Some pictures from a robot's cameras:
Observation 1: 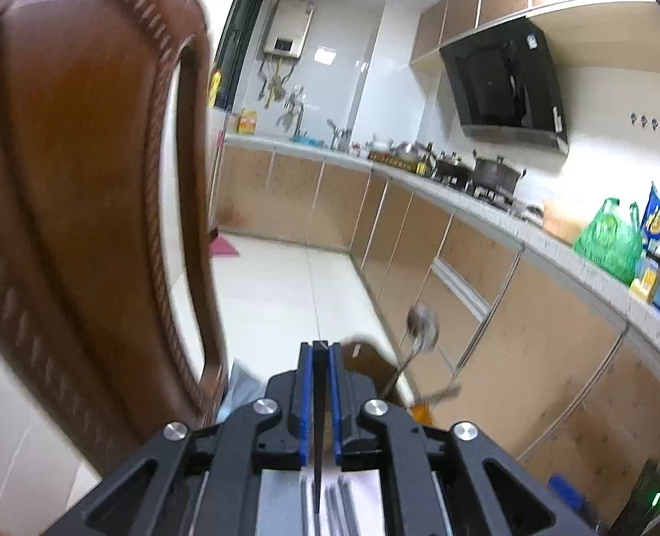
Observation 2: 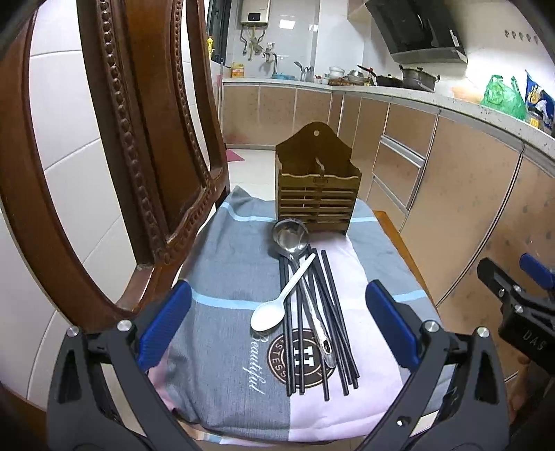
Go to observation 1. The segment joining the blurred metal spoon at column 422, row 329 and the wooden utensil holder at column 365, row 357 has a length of 0.09 metres.
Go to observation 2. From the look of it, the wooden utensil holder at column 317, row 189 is 0.35 metres from the camera.
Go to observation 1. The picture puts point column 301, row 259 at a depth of 2.13 metres.
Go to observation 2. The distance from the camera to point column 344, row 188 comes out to 0.35 metres.
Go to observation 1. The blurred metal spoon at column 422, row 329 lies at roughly 0.39 metres from the camera.
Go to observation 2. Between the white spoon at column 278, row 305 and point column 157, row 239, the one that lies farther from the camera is the white spoon at column 278, row 305.
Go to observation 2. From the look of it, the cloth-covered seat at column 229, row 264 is 0.34 metres from the camera.
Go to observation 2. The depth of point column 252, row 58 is 2.04 metres.
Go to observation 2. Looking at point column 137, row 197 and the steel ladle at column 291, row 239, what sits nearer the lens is point column 137, row 197.
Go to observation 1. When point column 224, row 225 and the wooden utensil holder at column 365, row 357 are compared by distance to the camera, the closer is the wooden utensil holder at column 365, row 357.
